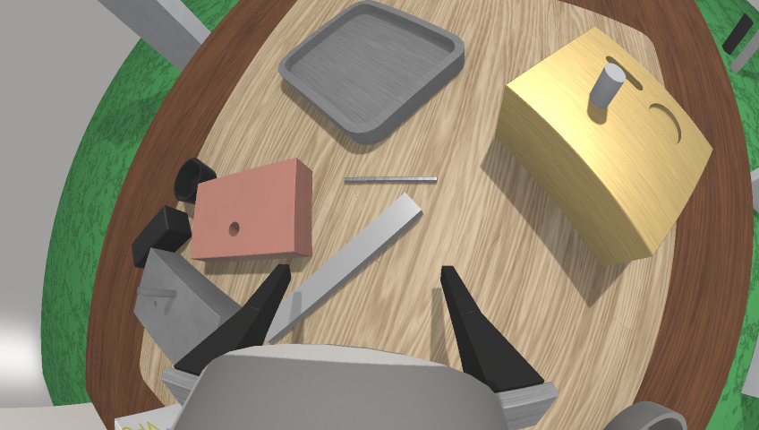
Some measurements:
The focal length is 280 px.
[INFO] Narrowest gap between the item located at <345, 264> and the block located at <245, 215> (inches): 0.5
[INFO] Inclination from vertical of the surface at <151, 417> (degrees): 0
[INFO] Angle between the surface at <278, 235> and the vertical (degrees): 90
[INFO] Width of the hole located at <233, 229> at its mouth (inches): 0.4
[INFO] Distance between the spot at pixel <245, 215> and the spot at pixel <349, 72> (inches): 5.5
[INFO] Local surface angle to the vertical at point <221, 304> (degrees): 0
